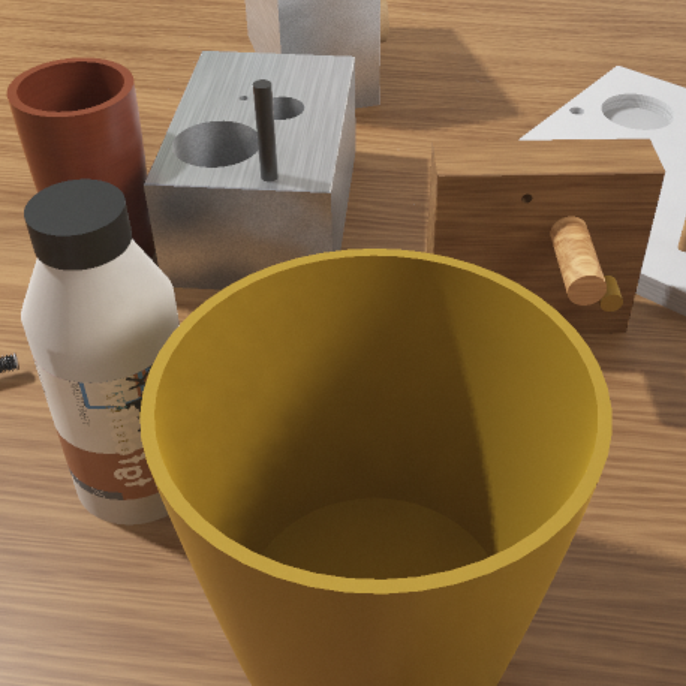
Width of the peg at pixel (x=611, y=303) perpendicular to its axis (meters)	0.010
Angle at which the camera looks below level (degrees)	43
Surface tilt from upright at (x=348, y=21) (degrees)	0
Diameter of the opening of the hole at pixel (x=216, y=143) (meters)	0.041
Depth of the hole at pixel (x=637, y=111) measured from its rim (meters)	0.009
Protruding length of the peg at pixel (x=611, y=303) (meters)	0.013
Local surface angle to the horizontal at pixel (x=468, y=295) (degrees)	85
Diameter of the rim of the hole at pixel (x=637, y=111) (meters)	0.043
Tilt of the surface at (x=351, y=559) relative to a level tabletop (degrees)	0
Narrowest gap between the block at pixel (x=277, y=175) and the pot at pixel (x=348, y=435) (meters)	0.113
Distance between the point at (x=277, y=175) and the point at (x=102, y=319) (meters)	0.150
